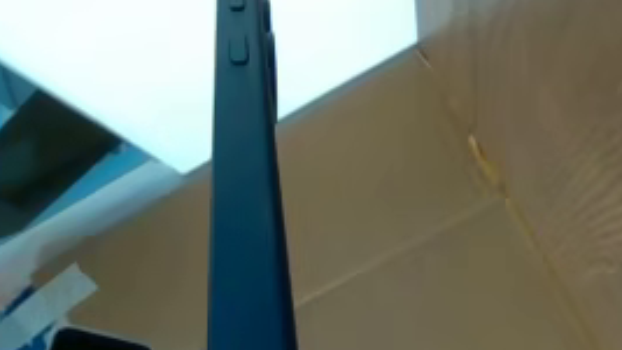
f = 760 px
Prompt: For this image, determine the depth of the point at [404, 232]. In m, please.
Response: The depth is 0.946 m.

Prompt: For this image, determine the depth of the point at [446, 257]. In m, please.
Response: The depth is 0.931 m.

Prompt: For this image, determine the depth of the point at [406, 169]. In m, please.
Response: The depth is 0.957 m.

